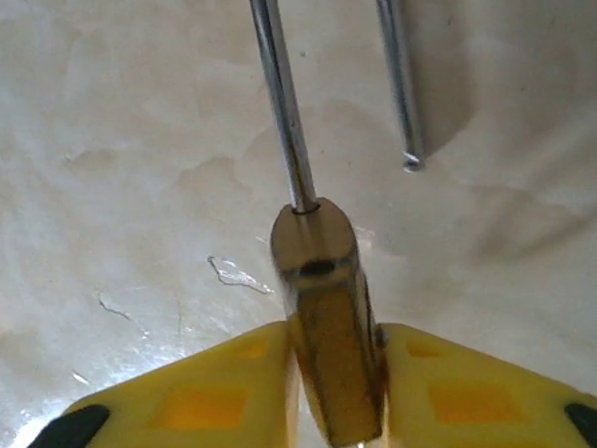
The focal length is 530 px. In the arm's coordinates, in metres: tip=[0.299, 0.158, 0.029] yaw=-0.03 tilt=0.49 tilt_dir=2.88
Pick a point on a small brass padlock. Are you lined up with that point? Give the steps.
Small brass padlock: at (313, 242)
Where the gripper would land: (337, 350)
Gap right in the picture ≈ -0.001 m
Gap up in the picture ≈ 0.025 m
Picture right, in the arm's axes = (cos(yaw), sin(yaw)) = (cos(-0.03), sin(-0.03)) = (1.000, -0.030)
Picture up, in the arm's axes = (-sin(yaw), cos(yaw)) = (0.030, 1.000)
Move = gap right · picture right + gap up · picture up = -0.001 · (1.000, -0.030) + 0.025 · (0.030, 1.000) = (0.000, 0.025) m
New position = tip + move = (0.299, 0.158) + (0.000, 0.025) = (0.299, 0.183) m
Length of the move = √(0.000² + 0.025²) = 0.025 m
Lined up (within 0.02 m)? 0.025 ≥ 0.02, so no
